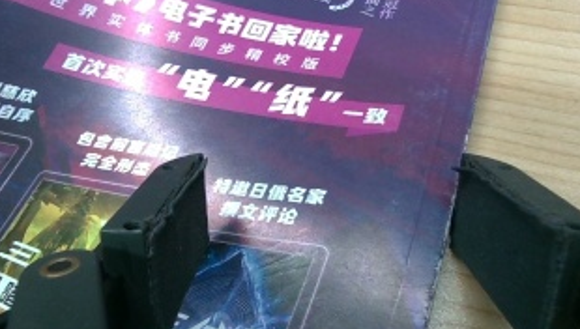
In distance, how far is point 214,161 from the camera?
0.12 meters

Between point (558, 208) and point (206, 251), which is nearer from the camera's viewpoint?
point (558, 208)

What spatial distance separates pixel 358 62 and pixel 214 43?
5.1cm

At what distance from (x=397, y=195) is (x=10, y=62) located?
0.13 m

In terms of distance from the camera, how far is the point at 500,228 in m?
0.07

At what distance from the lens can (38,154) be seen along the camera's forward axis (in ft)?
0.41

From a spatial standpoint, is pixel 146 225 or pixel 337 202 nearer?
pixel 146 225

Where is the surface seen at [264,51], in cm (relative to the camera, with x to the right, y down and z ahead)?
(-0.9, -4.0, 14.2)

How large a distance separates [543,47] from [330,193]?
0.09 meters

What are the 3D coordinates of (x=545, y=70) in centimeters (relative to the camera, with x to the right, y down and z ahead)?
(8.1, -3.0, 12.6)

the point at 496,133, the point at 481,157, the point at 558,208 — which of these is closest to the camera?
the point at 558,208

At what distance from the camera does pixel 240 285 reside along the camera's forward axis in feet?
0.33

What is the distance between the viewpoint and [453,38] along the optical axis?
5.16 inches

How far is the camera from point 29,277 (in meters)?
0.06

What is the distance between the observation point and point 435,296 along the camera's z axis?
0.10 m

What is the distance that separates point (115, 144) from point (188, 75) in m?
0.03

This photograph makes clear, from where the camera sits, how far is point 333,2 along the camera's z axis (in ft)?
0.49

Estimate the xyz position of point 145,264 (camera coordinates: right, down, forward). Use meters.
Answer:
(-0.023, 0.016, 0.065)

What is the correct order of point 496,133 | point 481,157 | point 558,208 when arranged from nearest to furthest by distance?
1. point 558,208
2. point 481,157
3. point 496,133

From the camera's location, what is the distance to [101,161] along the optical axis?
0.12 meters

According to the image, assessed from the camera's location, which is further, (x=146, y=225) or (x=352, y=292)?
(x=352, y=292)

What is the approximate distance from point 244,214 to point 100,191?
3.9 cm

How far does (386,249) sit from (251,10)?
101mm
